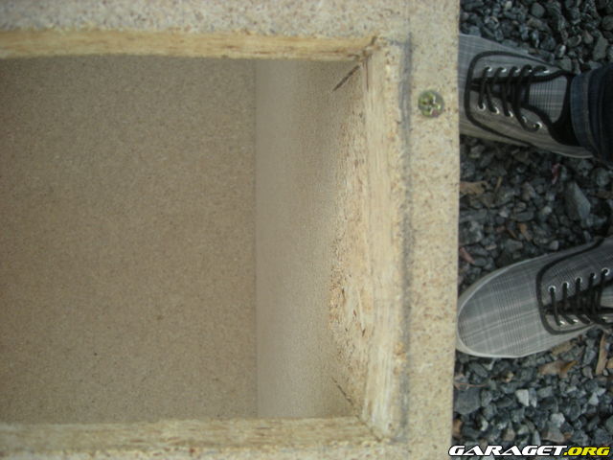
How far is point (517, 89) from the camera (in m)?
0.650
